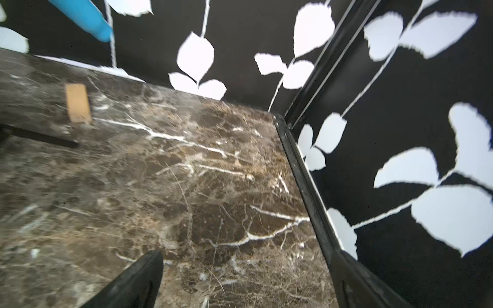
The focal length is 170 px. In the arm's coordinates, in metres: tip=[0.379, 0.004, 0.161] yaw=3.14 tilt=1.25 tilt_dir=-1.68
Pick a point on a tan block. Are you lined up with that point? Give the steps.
Tan block: at (77, 103)
Spot straight below the gripper: (203, 298)
Error right in the image ≈ -0.242 m
Error up in the image ≈ 0.217 m
Image right, in the arm's axes = (cos(yaw), sin(yaw)) = (cos(3.14), sin(3.14)) = (-1.000, 0.002)
Image up, in the arm's axes = (-sin(yaw), cos(yaw)) = (-0.002, -1.000)
Move = error right × image right + error up × image up = -0.242 × (-1.000, 0.002) + 0.217 × (-0.002, -1.000) = (0.242, -0.217) m
New position = tip + move = (0.379, 0.004) + (0.242, -0.217) = (0.621, -0.213) m
Length of the move = √(0.242² + (-0.217)²) = 0.325 m
Lined up (within 0.02 m)? 0.325 ≥ 0.02, so no
